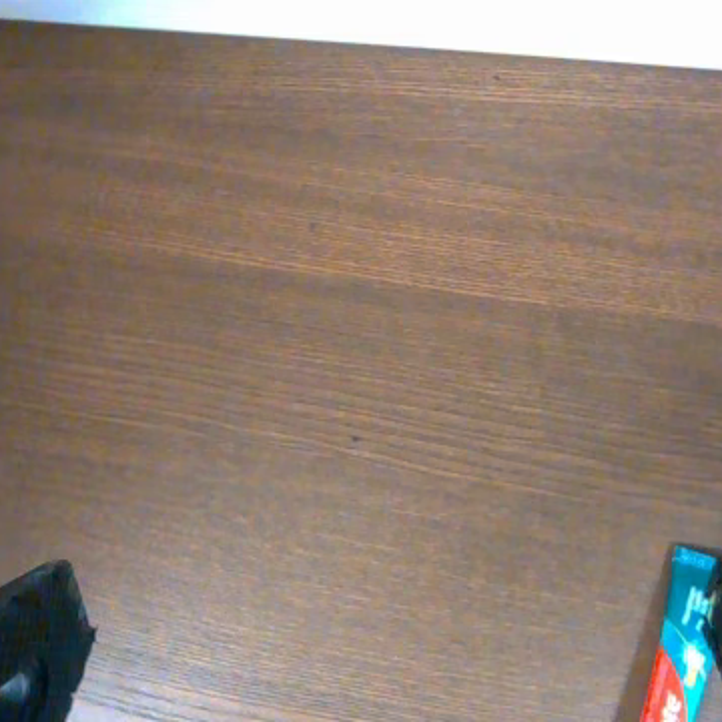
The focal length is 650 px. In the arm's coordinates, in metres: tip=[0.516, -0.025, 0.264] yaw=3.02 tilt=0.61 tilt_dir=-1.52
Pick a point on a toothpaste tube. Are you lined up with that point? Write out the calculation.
Toothpaste tube: at (680, 664)
Spot straight below the gripper: (460, 493)
Error right in the image: about 0.110 m
Error up in the image: about -0.082 m
Image right, in the arm's axes = (cos(yaw), sin(yaw)) = (cos(3.02), sin(3.02)) = (-0.993, 0.121)
Image up, in the arm's axes = (-sin(yaw), cos(yaw)) = (-0.121, -0.993)
Move = error right * image right + error up * image up = 0.110 * (-0.993, 0.121) + (-0.082) * (-0.121, -0.993) = (-0.099, 0.095) m
Goal = tip + move = (0.516, -0.025) + (-0.099, 0.095) = (0.417, 0.070) m
Length of the move = sqrt((-0.099)^2 + 0.095^2) = 0.137 m
Lined up (within 0.02 m)? 0.137 >= 0.02, so no
